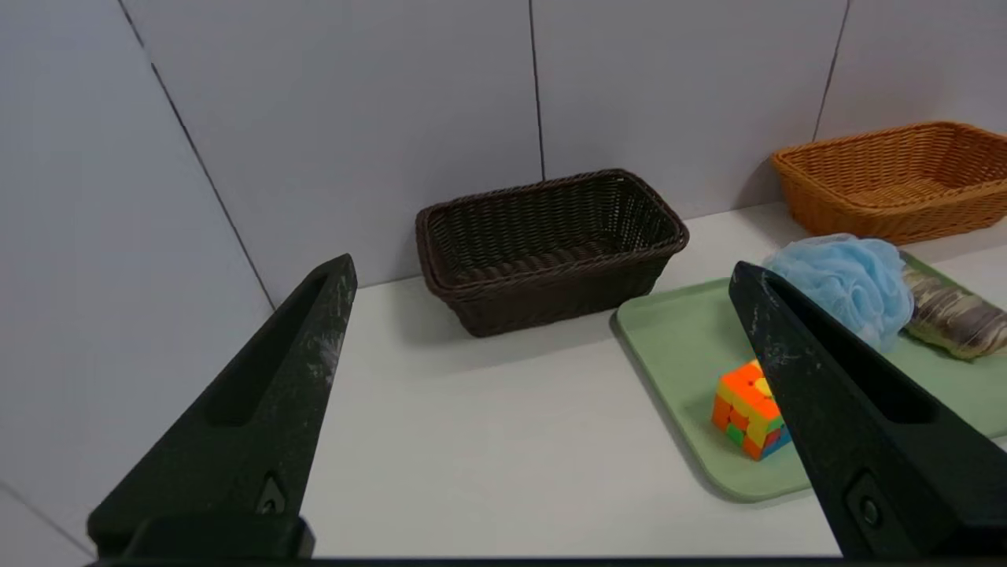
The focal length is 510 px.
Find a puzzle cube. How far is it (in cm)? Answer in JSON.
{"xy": [746, 412], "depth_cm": 42.4}
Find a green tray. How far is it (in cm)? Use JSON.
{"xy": [680, 327], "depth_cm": 57.6}
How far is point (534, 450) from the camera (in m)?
0.476
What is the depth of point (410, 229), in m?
0.688
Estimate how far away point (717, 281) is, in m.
0.618
